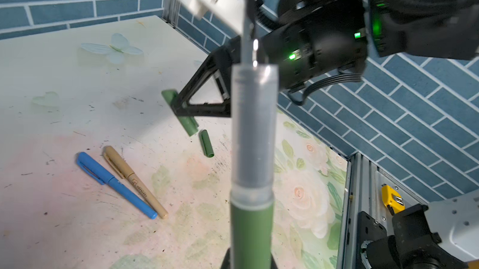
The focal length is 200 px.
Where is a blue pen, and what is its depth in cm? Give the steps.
Pixel: (89, 164)
Edges: (77, 155), (154, 218)
Size in the image = √((154 - 77)² + (218 - 155)²) = 99 px
Actual size ≈ 13.5 cm
Depth = focal length × actual size / size in the image = 200 × 13.5 / 99 = 27.3 cm
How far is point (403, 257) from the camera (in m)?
0.314
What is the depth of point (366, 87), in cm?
51.6
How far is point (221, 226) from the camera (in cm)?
31.9
